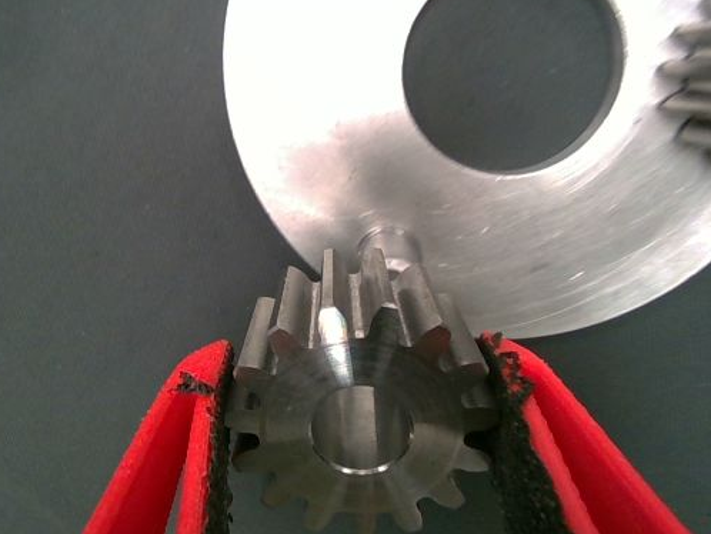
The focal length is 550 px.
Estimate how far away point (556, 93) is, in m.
0.13
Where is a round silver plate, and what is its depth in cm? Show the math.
Location: (547, 250)
Edge pixels: (229, 104), (656, 104)
Apparent span = 656 - 229 = 427 px
Real span ≈ 10.1 cm
Distance from the camera = focal length · real span / apparent span = 550 · 10.1 / 427 = 13.0 cm
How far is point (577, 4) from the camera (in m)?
0.13
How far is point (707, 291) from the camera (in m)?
0.15
